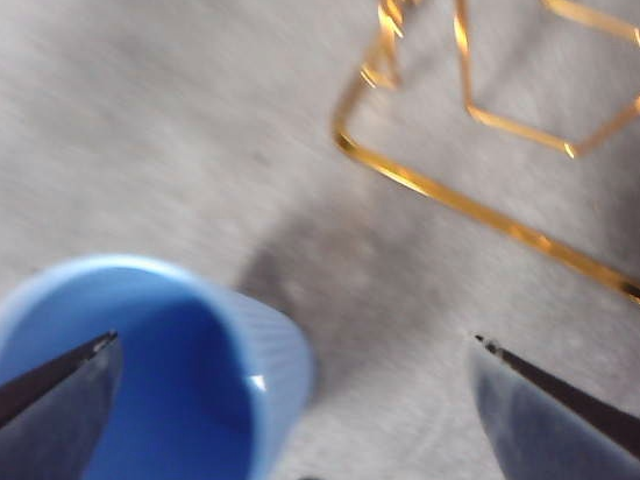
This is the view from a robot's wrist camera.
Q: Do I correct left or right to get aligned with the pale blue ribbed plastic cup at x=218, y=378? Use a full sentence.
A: From the hand's current position, the pale blue ribbed plastic cup at x=218, y=378 is to the left.
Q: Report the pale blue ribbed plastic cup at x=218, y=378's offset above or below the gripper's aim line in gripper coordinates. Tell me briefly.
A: It's 61 millimeters down in the gripper's frame.
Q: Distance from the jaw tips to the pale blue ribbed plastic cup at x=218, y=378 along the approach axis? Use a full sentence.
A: Counting only the direction the gripper points, the pale blue ribbed plastic cup at x=218, y=378 is ahead of the jaw tips by 73 millimeters.
